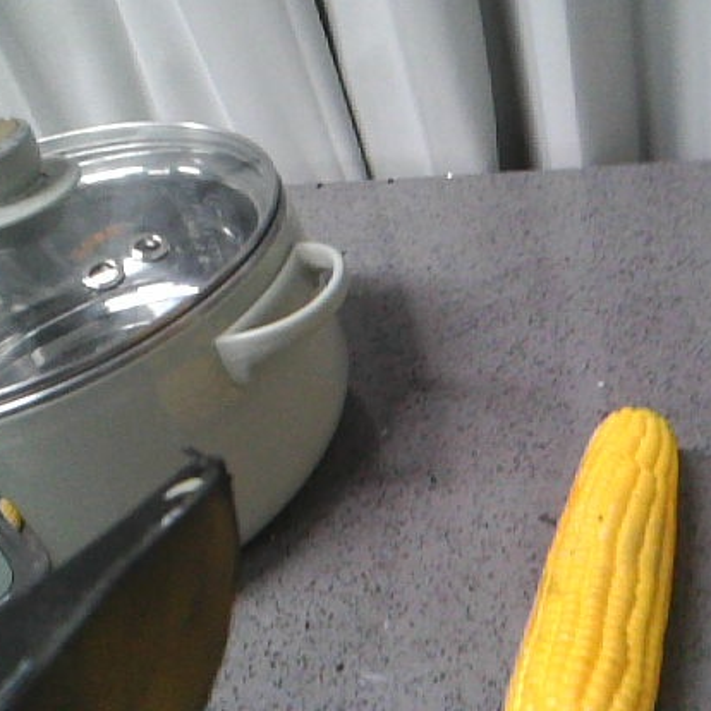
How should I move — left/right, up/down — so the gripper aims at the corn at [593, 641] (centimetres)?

4.0 right / 14.0 down

